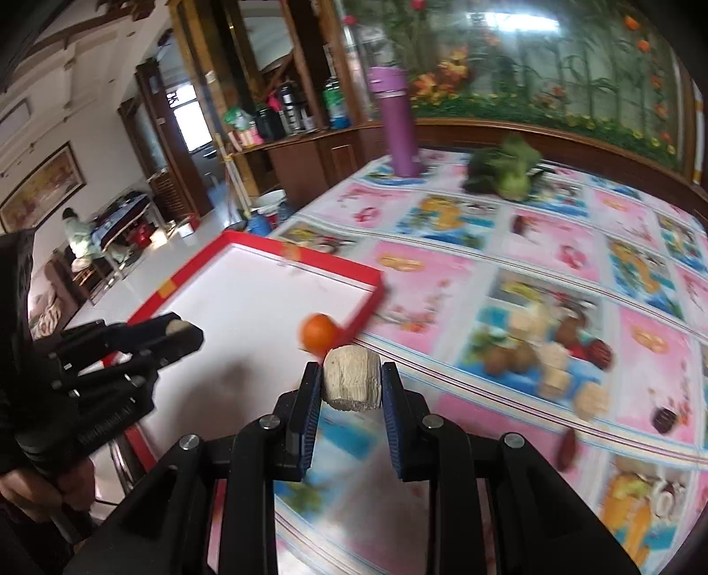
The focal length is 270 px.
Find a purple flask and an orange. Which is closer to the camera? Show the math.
Purple flask: at (387, 82), depth ≈ 35.1 cm
Orange: at (318, 330), depth ≈ 20.2 cm
Depths: 20.2 < 35.1
Closer to the camera: orange
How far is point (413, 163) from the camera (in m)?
0.457
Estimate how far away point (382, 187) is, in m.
0.457
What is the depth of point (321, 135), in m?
1.271
